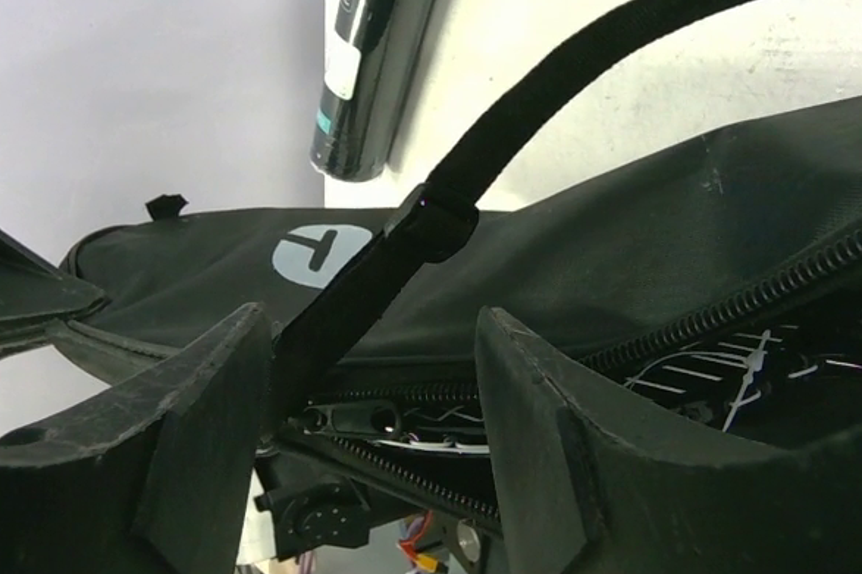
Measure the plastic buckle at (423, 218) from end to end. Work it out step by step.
Real span: about 1.7 cm
Edges: (400, 206), (466, 242)
Span in pixels = sqrt((466 - 400)^2 + (242 - 206)^2) = 75 px
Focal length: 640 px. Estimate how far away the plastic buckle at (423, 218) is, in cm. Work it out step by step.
Distance from the camera = focal length * real span / span in pixels = 640 * 1.7 / 75 = 14.5 cm
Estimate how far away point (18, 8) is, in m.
0.56
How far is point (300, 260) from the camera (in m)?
0.28
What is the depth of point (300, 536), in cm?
47.4
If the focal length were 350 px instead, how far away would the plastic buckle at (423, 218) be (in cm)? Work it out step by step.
Distance from the camera = focal length * real span / span in pixels = 350 * 1.7 / 75 = 7.9 cm
